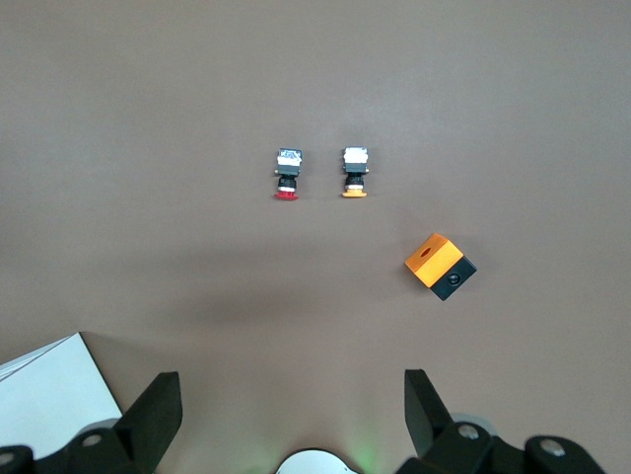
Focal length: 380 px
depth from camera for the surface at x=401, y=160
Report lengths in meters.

~0.616 m

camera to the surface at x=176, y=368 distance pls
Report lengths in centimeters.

~68.4 cm

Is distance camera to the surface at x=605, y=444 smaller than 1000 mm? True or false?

true

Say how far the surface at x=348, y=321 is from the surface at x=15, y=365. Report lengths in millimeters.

~530 mm

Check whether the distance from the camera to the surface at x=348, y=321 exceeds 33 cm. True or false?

true

